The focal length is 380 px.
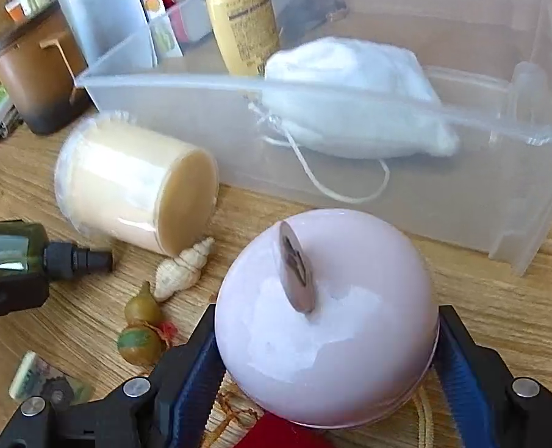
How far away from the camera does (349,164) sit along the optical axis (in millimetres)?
147

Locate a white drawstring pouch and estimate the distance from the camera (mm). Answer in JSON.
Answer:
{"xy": [359, 108], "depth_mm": 119}

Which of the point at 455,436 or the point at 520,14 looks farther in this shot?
the point at 520,14

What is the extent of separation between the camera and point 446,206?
13.8cm

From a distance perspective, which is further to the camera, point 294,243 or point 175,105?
point 175,105

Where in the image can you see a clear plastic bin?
[536,181]

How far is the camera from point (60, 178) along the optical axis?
162 millimetres

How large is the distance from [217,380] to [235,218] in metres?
0.109

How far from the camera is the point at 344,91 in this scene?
118 millimetres

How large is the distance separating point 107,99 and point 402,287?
0.188 metres

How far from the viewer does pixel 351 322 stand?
0.081 m

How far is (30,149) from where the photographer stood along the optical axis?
1.048 ft

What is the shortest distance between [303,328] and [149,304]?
0.102 m

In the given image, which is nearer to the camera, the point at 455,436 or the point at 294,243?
the point at 294,243

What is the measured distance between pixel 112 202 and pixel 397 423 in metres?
0.147

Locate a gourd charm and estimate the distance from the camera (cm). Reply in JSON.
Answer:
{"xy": [143, 331], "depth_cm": 14.8}

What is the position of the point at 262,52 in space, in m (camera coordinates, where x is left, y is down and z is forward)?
(0.012, -0.114, 0.232)

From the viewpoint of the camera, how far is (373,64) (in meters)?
0.181

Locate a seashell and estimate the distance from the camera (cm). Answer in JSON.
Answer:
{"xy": [182, 267], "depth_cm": 16.8}

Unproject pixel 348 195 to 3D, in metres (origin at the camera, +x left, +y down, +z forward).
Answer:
(-0.032, -0.013, 0.166)

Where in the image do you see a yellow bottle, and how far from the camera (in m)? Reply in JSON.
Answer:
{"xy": [240, 11], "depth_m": 0.205}

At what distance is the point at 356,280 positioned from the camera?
0.086m

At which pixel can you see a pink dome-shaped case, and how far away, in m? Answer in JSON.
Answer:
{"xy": [329, 322], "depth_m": 0.081}
